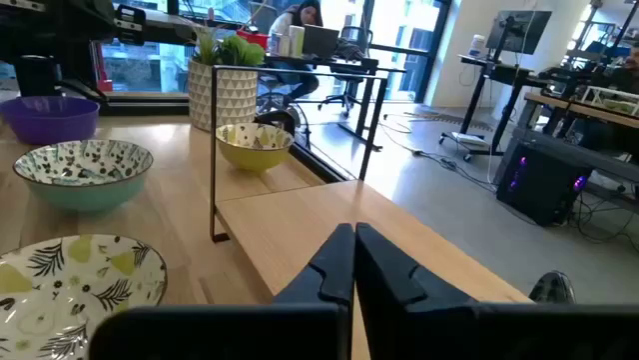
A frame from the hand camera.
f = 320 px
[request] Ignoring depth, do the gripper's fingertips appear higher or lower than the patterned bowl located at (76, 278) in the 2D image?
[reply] higher
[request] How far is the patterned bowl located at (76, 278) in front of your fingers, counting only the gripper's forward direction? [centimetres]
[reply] 10.9 centimetres
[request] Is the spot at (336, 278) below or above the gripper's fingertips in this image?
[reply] below
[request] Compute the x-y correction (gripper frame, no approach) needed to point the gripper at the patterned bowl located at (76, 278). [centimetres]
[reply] 20.3 centimetres left, 10.1 centimetres down
